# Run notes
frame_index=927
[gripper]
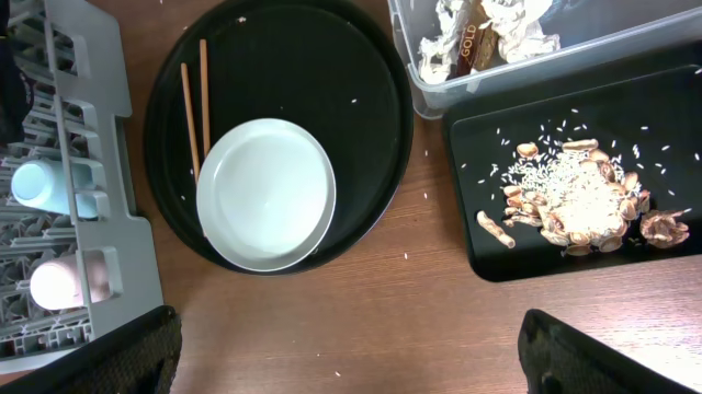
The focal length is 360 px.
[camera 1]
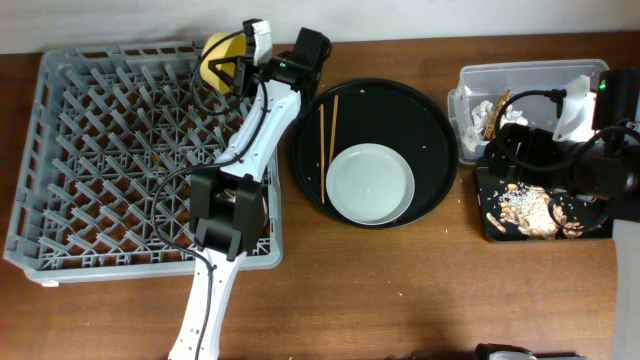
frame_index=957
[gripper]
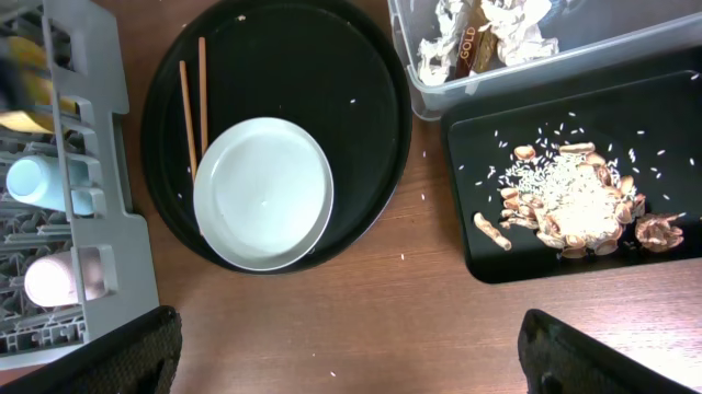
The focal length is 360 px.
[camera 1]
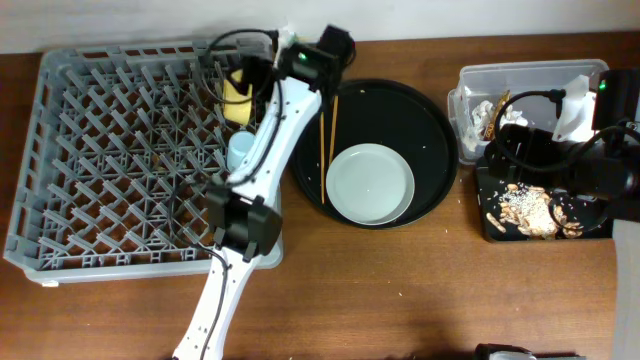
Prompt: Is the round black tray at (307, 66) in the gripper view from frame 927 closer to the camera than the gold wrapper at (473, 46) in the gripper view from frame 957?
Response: No.

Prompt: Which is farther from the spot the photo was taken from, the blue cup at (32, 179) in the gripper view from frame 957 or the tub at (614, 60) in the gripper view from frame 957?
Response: The blue cup.

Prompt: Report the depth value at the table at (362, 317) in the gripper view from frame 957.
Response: 0.419m.

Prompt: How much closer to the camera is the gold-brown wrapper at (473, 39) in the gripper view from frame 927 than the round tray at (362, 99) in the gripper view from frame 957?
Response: 0.057m.

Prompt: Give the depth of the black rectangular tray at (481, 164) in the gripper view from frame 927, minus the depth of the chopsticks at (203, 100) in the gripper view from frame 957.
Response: -0.083m.

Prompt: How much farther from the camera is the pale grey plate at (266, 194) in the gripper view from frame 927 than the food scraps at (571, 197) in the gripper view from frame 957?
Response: 0.080m.

